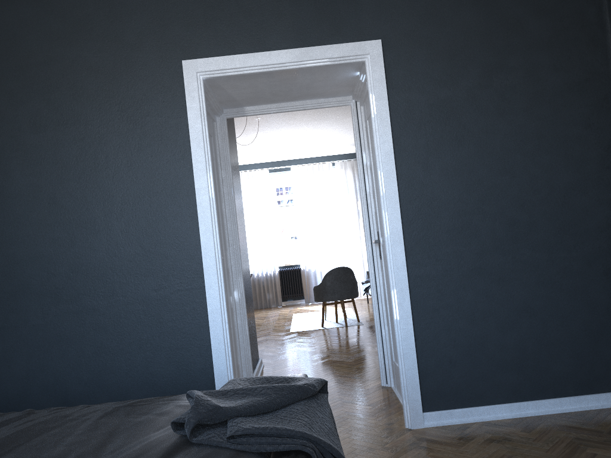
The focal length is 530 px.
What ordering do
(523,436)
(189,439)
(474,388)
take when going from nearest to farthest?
(189,439) → (523,436) → (474,388)

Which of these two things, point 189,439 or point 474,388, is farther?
point 474,388

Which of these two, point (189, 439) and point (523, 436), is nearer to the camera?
point (189, 439)

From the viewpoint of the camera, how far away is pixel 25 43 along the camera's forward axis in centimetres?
313

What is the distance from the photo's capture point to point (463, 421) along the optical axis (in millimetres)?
3058

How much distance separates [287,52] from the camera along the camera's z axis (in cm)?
310

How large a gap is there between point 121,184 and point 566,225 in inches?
103

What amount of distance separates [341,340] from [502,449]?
3.52 m

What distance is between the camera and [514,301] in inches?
122

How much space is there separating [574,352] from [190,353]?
225 centimetres

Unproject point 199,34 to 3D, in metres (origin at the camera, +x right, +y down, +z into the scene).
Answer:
(-0.63, -1.20, 3.13)

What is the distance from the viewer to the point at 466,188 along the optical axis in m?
3.11

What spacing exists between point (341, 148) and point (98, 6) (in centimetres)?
762

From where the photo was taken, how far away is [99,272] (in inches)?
122

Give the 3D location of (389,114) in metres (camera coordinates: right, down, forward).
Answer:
(0.49, -0.72, 3.09)

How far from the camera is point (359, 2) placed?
314 cm

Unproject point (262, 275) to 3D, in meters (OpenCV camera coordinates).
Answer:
(-0.87, 0.76, 10.59)

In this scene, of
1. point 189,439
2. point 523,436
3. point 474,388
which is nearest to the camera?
point 189,439

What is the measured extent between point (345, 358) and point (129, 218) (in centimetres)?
279

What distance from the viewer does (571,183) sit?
3115 mm

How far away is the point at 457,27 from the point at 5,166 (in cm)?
279

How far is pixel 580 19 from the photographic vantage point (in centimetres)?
313

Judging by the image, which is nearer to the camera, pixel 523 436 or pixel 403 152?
pixel 523 436
